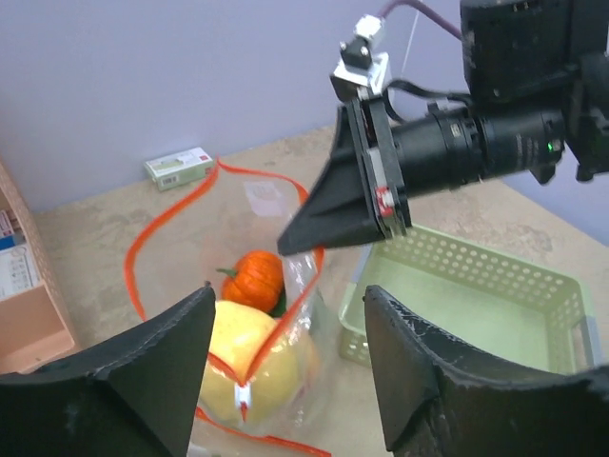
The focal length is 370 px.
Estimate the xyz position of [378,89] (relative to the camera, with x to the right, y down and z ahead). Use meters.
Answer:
(0.055, -0.113, 0.293)

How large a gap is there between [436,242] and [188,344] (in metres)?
0.490

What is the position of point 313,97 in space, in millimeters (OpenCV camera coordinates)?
(9, -302, 832)

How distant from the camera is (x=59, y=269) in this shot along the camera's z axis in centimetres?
53.0

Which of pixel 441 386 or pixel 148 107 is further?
pixel 148 107

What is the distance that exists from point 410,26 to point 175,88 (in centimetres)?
58.9

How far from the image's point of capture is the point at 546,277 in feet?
1.685

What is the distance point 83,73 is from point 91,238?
0.247 m

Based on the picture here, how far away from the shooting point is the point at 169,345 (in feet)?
0.319

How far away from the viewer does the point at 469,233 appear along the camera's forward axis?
67.1cm

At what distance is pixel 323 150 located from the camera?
819mm

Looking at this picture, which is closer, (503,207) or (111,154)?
(111,154)

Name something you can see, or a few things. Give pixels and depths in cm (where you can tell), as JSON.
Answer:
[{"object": "small orange pumpkin", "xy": [255, 278]}, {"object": "yellow fruit", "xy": [245, 357], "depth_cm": 25.2}]

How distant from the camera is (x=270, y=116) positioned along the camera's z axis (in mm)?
793

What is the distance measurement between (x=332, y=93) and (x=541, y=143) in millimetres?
684

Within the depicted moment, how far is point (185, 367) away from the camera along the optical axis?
0.110 meters

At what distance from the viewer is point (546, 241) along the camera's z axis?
67.6 centimetres

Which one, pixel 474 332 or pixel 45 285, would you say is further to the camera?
pixel 474 332
